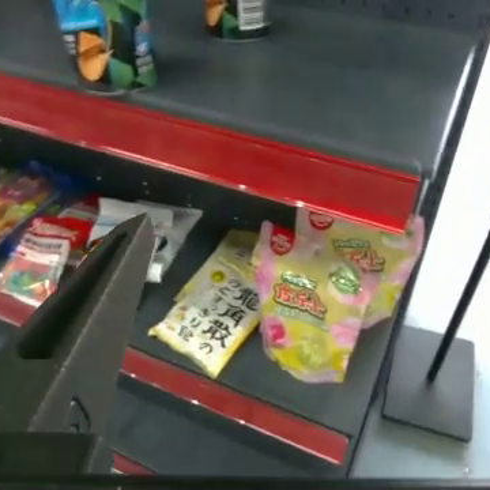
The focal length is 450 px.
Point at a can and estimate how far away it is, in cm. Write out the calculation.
Pixel: (238, 22)
Edge pixels: (206, 20), (268, 20)
Size in the image = 268 - 206 = 62 px
Physical size: about 6.1 cm
Depth = focal length * physical size / size in the image = 450 * 6.1 / 62 = 44.3 cm
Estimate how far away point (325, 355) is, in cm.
59.2
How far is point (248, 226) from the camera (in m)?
0.824
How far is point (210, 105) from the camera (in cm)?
34.1
